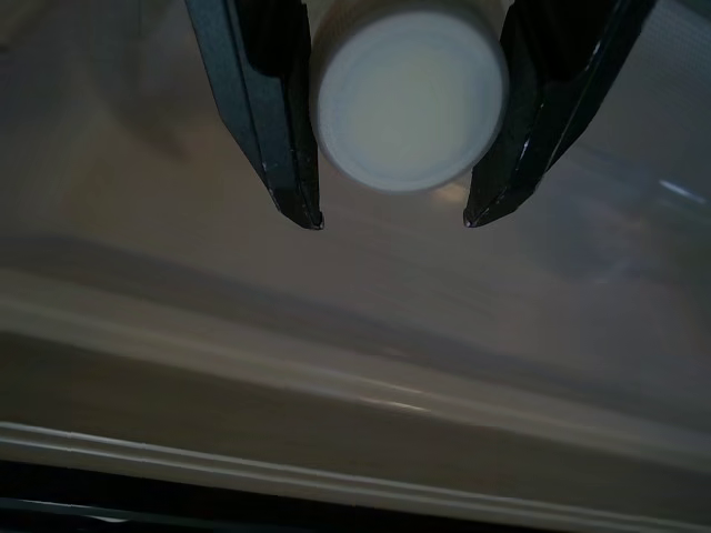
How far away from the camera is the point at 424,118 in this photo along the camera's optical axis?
3.00 inches

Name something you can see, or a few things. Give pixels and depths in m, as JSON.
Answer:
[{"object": "round white cap", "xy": [410, 106], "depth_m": 0.075}]

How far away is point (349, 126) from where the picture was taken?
0.076 meters

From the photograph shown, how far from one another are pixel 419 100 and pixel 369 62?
1.0 centimetres

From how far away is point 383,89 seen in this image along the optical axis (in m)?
0.073

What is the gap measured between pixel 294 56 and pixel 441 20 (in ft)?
0.076

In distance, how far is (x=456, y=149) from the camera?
0.261ft

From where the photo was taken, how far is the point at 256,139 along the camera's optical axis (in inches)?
2.90

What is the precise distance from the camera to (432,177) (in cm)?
8.3

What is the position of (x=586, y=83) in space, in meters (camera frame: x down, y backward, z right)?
(-0.028, -0.065, 0.034)

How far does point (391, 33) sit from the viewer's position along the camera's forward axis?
6.8 cm

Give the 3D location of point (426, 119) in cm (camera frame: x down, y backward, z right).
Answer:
(-2.7, -7.6, 1.2)

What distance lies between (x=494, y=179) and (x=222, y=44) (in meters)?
0.053

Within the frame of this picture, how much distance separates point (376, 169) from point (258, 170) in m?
0.021

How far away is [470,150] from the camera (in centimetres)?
8.0
